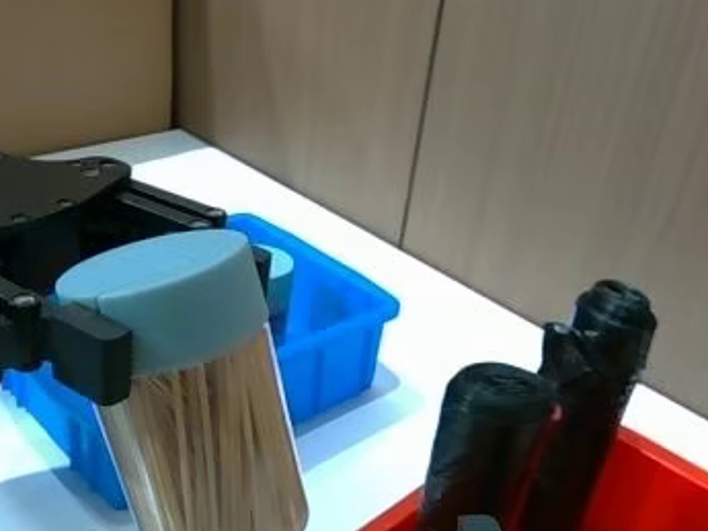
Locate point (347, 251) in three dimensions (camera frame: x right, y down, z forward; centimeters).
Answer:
(-0.7, -1.3, 78.6)

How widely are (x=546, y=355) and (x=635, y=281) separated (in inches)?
9.27

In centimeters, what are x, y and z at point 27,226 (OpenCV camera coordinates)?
(-8.5, -1.0, 20.4)

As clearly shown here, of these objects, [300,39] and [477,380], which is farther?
[300,39]

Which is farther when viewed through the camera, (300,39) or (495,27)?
(300,39)

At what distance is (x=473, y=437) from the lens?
1.076 ft

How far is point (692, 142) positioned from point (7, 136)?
2.208ft

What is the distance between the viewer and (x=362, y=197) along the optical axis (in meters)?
0.822

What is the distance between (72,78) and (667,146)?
0.622 m

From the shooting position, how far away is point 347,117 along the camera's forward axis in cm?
80.8

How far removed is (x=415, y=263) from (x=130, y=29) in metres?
0.433

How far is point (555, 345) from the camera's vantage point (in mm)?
427

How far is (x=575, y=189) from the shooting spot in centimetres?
65.2

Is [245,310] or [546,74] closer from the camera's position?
[245,310]

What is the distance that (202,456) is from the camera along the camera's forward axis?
0.620ft

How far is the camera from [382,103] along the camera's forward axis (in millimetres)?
770

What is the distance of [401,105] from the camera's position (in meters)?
0.756

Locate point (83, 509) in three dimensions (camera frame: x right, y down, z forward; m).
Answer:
(-0.158, 0.143, 0.453)

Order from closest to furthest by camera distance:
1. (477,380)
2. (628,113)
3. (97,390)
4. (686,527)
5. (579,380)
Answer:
(97,390) → (477,380) → (579,380) → (686,527) → (628,113)

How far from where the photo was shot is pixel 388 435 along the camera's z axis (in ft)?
1.820

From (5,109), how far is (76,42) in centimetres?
10.9

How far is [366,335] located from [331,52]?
352mm

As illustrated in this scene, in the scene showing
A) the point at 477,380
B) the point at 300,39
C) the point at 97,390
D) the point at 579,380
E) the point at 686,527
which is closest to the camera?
the point at 97,390
